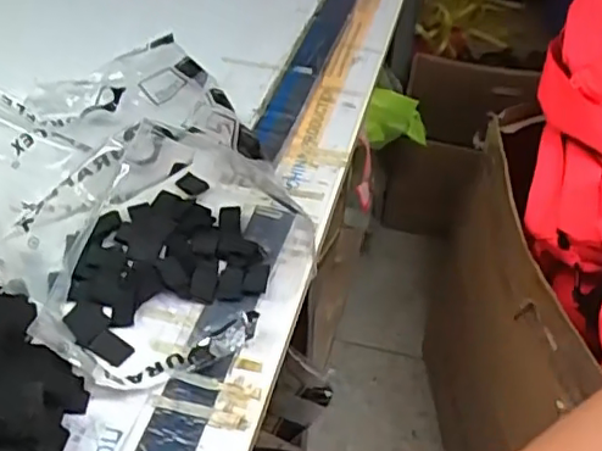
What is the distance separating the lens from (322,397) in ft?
2.904

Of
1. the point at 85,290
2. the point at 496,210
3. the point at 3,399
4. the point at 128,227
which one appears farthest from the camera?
the point at 496,210

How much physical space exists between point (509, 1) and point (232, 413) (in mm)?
2198

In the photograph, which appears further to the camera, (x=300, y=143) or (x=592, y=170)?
(x=592, y=170)

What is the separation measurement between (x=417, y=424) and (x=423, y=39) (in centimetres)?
124.7

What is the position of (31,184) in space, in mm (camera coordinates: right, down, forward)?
(-247, -37, 645)

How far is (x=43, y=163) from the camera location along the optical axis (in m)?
0.639

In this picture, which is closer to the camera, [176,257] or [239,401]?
[239,401]

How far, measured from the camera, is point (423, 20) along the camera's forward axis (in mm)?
2065

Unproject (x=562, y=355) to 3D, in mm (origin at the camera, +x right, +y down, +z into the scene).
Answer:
(300, 149, 776)

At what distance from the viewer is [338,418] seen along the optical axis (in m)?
1.360

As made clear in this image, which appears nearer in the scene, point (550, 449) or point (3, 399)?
point (550, 449)

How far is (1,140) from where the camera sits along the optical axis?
63.8 cm

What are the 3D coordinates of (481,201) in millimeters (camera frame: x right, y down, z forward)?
(241, -32, 906)

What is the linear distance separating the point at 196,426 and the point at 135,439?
0.135 ft

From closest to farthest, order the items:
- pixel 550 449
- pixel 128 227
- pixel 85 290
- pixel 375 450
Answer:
pixel 550 449 < pixel 85 290 < pixel 128 227 < pixel 375 450

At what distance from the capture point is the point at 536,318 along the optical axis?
2.735 feet

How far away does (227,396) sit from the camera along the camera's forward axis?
1.636 feet

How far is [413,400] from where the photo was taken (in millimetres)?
1423

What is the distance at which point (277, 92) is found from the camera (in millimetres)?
786

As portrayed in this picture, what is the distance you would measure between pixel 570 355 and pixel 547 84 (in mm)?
401

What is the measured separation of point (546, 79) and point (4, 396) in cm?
82.9

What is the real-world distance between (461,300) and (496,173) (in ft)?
0.676
